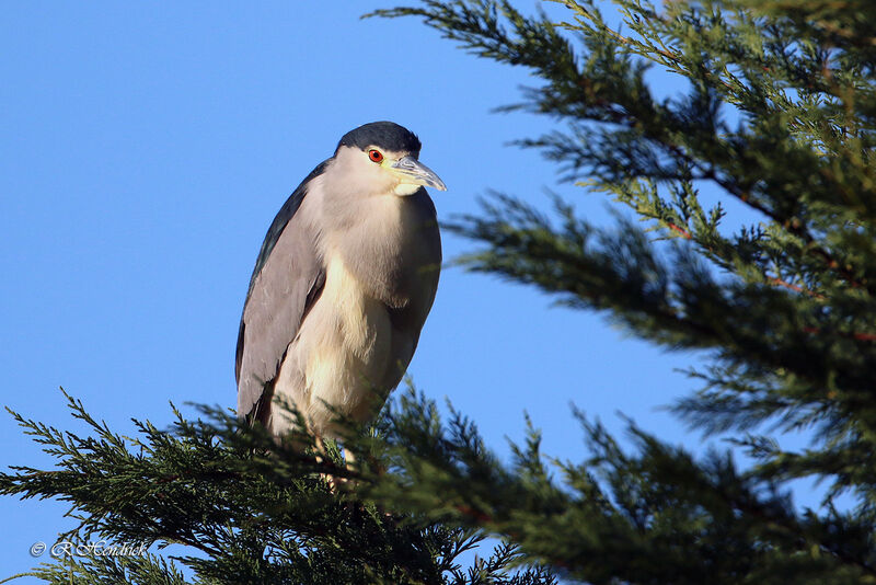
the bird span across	0.2 m
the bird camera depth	1.4 m
